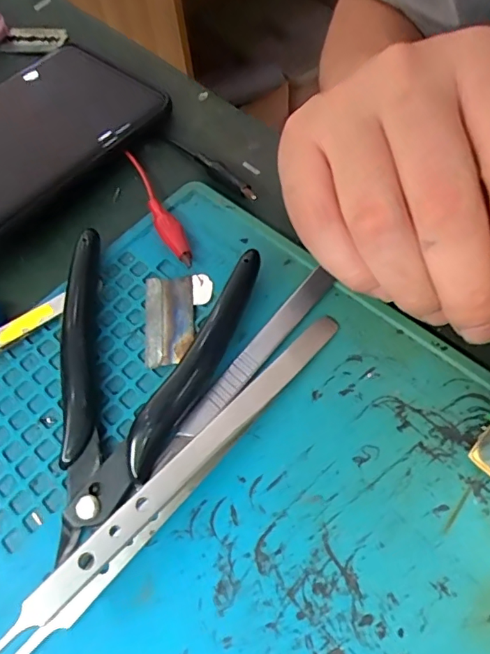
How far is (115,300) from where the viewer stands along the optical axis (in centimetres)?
19.5

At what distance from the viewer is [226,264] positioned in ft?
0.652

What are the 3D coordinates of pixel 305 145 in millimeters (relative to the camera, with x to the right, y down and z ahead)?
(20, -60, 161)

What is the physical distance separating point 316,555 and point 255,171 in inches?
6.38

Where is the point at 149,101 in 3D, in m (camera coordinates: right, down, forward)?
(-0.047, -0.111, 0.237)

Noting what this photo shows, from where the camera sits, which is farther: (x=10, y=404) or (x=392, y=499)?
(x=10, y=404)

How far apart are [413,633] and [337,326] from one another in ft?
0.322

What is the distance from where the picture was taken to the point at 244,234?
0.205m

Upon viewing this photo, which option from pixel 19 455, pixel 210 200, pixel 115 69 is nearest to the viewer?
pixel 19 455

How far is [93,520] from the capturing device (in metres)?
0.150

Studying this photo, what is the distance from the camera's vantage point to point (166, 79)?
0.255 m

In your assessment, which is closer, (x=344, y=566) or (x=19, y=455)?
(x=344, y=566)

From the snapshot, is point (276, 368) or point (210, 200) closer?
point (276, 368)

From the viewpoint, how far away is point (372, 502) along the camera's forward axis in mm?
153

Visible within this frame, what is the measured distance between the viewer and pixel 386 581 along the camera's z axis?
142mm

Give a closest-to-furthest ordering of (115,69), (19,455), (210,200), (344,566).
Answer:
1. (344,566)
2. (19,455)
3. (210,200)
4. (115,69)

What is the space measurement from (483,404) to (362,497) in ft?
0.174

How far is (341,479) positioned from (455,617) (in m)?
0.048

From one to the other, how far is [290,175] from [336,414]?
83 mm

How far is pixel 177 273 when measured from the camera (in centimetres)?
19.9

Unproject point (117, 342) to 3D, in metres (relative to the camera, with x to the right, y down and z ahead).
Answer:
(-0.049, 0.006, 0.186)

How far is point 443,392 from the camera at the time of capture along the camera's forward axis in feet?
0.553

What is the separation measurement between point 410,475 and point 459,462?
0.017 m
